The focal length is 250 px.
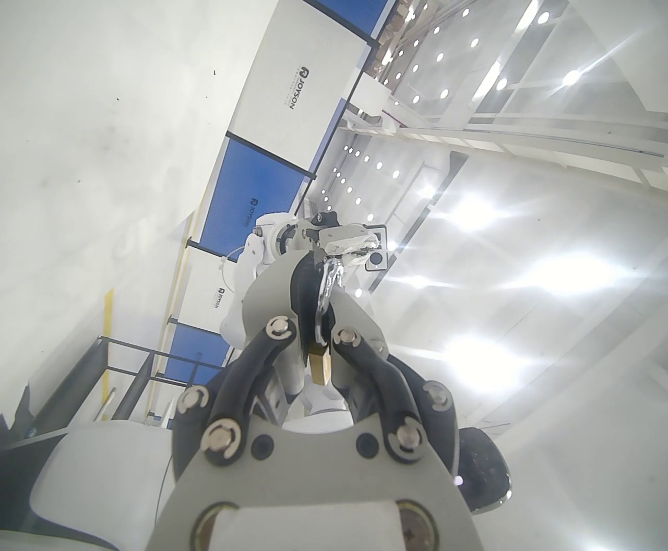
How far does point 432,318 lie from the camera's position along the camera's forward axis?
17.068 feet

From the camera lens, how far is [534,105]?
3.594 metres

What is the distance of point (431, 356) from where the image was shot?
17.007 feet

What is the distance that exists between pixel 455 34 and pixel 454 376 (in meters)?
6.533

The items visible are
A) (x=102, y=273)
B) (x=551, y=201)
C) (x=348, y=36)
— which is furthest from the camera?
(x=551, y=201)

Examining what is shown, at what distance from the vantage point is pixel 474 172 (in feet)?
15.910

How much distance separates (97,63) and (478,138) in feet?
18.566

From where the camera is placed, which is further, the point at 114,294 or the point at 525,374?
the point at 525,374

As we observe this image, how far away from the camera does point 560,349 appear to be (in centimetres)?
361.2

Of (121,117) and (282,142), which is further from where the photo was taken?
(282,142)

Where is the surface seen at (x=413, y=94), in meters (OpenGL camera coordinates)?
(1.968, 3.964, -5.301)

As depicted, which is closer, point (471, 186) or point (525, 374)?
point (525, 374)

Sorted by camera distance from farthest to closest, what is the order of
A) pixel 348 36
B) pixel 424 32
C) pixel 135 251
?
pixel 424 32, pixel 348 36, pixel 135 251

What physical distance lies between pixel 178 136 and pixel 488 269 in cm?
523.8

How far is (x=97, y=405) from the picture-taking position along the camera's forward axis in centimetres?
233.0

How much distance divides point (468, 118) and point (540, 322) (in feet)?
12.785

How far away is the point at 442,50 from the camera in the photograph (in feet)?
15.146

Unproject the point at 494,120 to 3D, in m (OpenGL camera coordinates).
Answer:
(3.089, 2.809, -4.309)

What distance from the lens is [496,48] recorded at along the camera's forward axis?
12.189 feet

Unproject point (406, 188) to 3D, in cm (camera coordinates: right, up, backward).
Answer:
(190.1, 200.1, -567.4)

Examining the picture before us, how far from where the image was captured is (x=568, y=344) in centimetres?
354.4

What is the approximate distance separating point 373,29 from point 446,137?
3108mm

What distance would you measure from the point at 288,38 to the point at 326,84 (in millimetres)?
547
